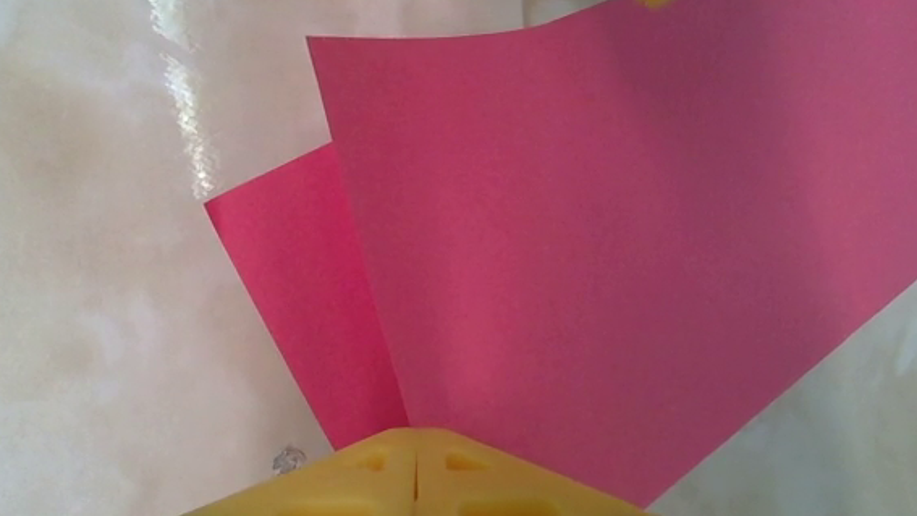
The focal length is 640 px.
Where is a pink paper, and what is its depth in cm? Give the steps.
Location: (629, 214)
Opposite edges: (615, 1), (726, 437)
Apparent size = √((726 − 615)² + (437 − 1)²) = 450 px
True size ≈ 10.7 cm
Distance from the camera = focal length × true size / apparent size = 640 × 10.7 / 450 = 15.2 cm
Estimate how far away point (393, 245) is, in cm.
13.0
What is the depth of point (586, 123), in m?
0.144
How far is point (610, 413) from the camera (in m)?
0.141
